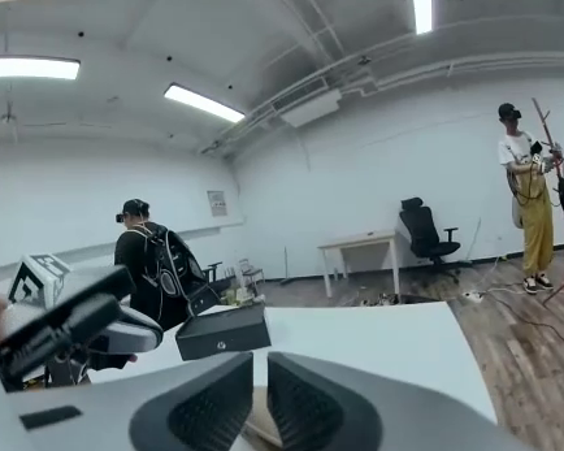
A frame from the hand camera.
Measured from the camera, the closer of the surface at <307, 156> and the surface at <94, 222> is the surface at <94, 222>.
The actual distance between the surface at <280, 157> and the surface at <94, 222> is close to 11.5 feet.
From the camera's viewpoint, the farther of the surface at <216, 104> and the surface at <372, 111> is the surface at <372, 111>.
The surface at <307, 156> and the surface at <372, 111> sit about 4.6 feet from each other.
